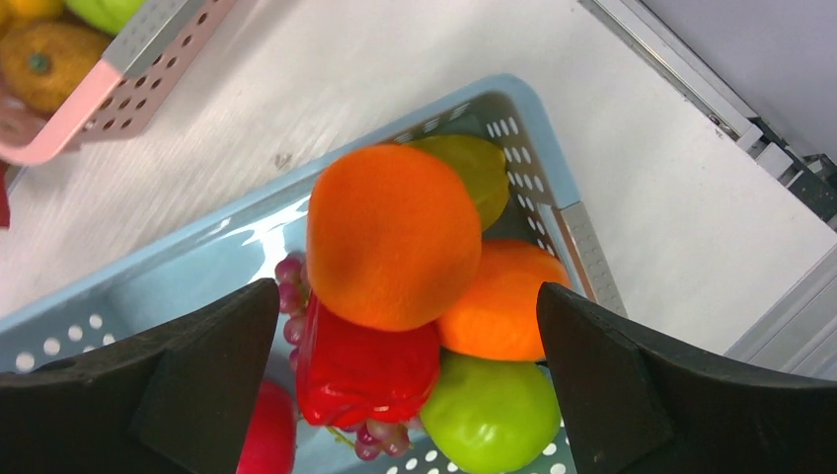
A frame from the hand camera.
After turning this image a quarter turn counterclockwise, is the red pepper near 363,373 above or below the green apple near 489,415? Return JSON. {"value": "below"}
To bring the red pepper near 363,373 into the middle of the view after focusing on the green apple near 489,415, should I tell the operator to pan right or left? Return JSON. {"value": "left"}
First claim: the green apple near 489,415 is not nearer the camera than the orange fruit near 393,235. Second claim: the orange fruit near 393,235 is not nearer the camera than the green apple near 489,415. Which is accurate, the first claim or the second claim? Return JSON. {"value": "the first claim"}
Cutting away the image from the bottom up, is the orange fruit near 393,235 gone before the green apple near 489,415? Return JSON. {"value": "no"}
